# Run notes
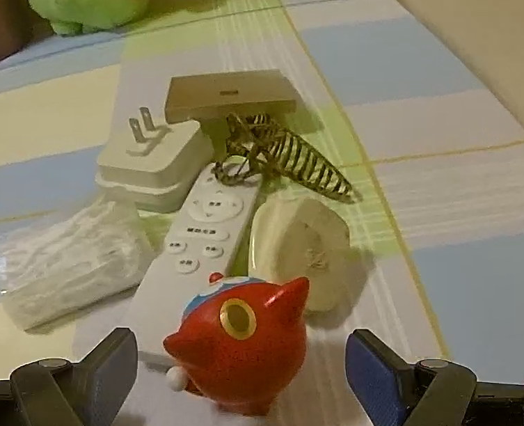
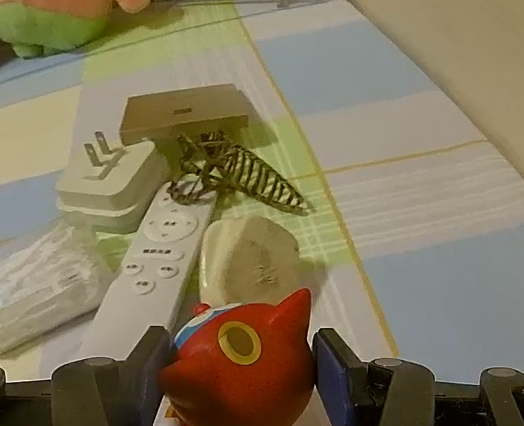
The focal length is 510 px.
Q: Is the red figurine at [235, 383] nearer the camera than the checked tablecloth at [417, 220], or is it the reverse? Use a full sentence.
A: Between the red figurine at [235, 383] and the checked tablecloth at [417, 220], the one more in the foreground is the red figurine.
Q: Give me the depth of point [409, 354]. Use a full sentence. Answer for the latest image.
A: Measured from the camera, point [409, 354] is 8.7 inches away.
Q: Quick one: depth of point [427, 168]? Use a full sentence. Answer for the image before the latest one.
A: Point [427, 168] sits 11.9 inches from the camera.
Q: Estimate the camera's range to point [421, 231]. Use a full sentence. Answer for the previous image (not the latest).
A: The distance between the camera and point [421, 231] comes out to 10.5 inches.
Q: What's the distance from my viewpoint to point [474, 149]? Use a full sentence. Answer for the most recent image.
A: The camera sees point [474, 149] at a depth of 12.5 inches.
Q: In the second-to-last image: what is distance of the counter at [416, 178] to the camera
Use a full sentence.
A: The camera is separated from the counter at [416, 178] by 11.7 inches.
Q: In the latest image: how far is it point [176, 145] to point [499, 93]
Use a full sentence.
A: From point [176, 145] to point [499, 93] it is 8.4 inches.
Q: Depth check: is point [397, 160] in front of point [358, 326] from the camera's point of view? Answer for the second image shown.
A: No
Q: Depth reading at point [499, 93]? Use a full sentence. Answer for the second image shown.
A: The depth of point [499, 93] is 11.8 inches.
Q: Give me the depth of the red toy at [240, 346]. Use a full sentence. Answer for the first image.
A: The distance from the camera to the red toy at [240, 346] is 6.3 inches.
